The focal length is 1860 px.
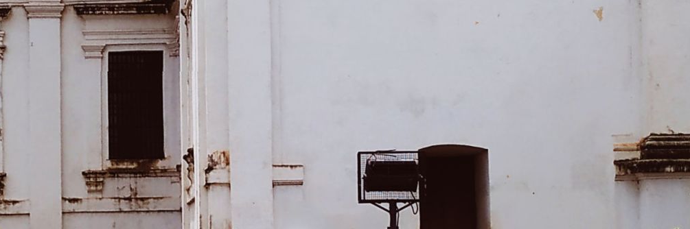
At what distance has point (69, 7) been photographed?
30.5m

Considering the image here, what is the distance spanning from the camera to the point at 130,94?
3072cm

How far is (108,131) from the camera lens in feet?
101

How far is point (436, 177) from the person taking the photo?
2504 centimetres

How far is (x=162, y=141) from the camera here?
30623 millimetres

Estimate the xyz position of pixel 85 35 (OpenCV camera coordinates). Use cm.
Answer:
(-428, -131, 3051)

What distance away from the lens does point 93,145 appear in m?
30.5

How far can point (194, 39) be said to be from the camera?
25.1 metres

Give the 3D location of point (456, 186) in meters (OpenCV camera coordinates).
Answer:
(1.47, 0.96, 24.97)

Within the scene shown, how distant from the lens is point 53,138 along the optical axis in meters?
30.3

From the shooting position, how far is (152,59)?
3080cm

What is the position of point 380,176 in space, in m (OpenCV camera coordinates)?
(0.36, 0.64, 19.32)
